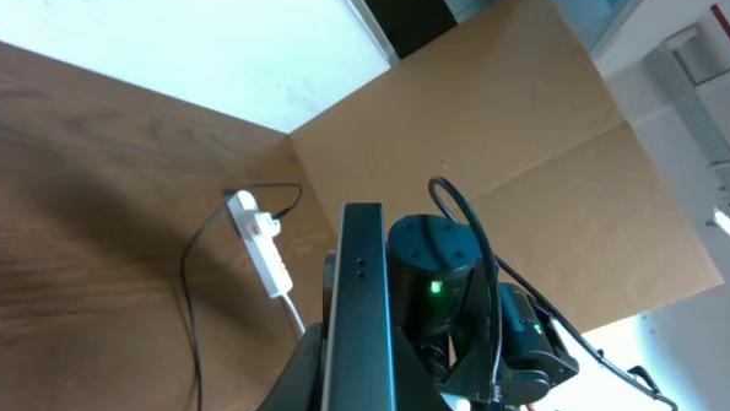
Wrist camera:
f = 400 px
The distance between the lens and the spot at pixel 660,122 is 290.2 cm.
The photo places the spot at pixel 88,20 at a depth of 49.8 cm.
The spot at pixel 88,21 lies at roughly 50.0 cm from the camera.
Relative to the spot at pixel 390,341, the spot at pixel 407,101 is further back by 94.8 cm.
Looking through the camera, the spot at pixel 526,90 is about 93.4 cm away.
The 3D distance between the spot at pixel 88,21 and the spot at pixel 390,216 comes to 74.6 cm.
